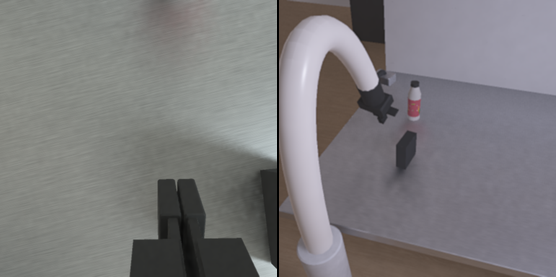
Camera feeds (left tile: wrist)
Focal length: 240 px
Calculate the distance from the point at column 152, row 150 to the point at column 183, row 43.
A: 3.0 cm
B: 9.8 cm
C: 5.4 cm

B: 9.8 cm

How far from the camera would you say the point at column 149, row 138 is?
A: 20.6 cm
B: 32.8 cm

A: 20.6 cm

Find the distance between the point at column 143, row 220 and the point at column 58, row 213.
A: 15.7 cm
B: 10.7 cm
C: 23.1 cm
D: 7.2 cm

D: 7.2 cm

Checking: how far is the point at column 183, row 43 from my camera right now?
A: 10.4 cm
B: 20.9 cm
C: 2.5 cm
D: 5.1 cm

B: 20.9 cm

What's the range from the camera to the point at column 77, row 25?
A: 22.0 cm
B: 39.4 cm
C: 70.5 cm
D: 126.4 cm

A: 22.0 cm

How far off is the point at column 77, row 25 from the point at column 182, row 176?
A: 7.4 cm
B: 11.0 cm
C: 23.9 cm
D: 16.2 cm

D: 16.2 cm

